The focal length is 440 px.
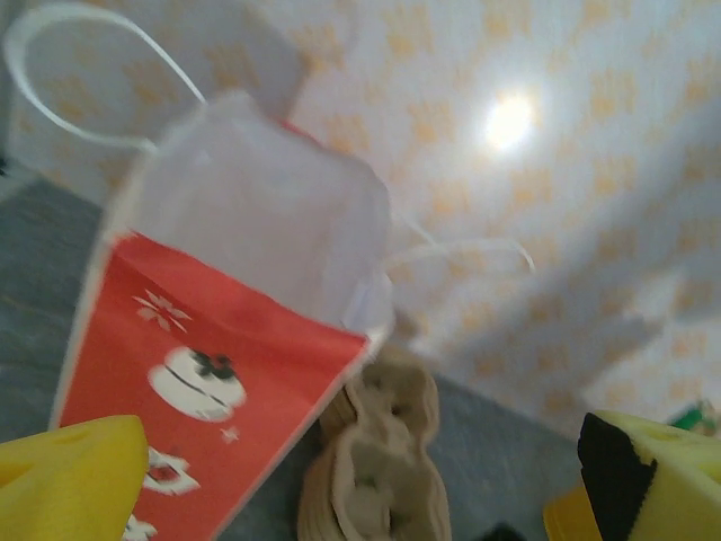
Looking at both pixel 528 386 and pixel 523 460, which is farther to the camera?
pixel 528 386

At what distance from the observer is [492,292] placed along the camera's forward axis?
0.61 metres

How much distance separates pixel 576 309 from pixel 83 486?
0.65 meters

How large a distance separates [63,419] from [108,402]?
0.03 metres

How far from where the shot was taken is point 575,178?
515mm

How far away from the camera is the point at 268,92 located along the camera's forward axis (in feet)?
1.59

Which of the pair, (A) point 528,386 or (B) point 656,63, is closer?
(B) point 656,63

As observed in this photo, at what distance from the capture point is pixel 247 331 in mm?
178

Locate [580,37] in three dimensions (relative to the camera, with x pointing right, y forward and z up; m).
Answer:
(0.224, 0.436, 0.232)

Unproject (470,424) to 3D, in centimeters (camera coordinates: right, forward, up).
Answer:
(15.8, 60.6, -21.0)

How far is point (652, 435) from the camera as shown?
77 mm

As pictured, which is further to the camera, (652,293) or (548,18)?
(652,293)

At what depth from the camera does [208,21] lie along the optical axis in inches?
17.67

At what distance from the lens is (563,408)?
722 millimetres

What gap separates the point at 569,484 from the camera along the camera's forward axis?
626 mm

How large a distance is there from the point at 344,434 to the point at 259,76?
37.4 centimetres

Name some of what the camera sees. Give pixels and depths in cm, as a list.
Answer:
- brown cardboard cup carrier [377,475]: 38.2 cm
- bag [215,339]: 18.3 cm

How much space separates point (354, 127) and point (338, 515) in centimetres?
38.3
